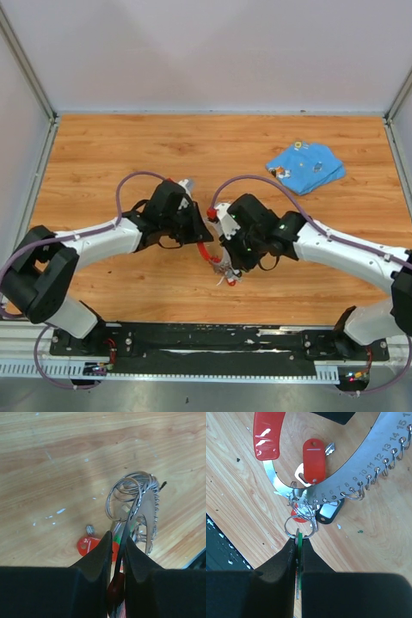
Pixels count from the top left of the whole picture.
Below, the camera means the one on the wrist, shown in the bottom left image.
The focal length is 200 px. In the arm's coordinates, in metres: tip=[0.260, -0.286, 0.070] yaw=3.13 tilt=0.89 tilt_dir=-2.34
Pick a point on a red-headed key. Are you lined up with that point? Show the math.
Red-headed key: at (86, 545)
Spot straight below the gripper: (76, 515)
Gap right in the picture ≈ 0.008 m
Gap up in the picture ≈ -0.035 m
Picture right, in the arm's axes = (cos(yaw), sin(yaw)) = (cos(3.13), sin(3.13)) = (-1.000, 0.012)
Picture up, in the arm's axes = (-sin(yaw), cos(yaw)) = (-0.012, -1.000)
Move = gap right × picture right + gap up × picture up = 0.008 × (-1.000, 0.012) + (-0.035) × (-0.012, -1.000) = (-0.008, 0.035) m
Target = tip + move = (0.260, -0.286) + (-0.008, 0.035) = (0.252, -0.251) m
Length of the move = √((-0.008)² + 0.035²) = 0.036 m
Lined up (within 0.02 m)? 0.036 ≥ 0.02, so no
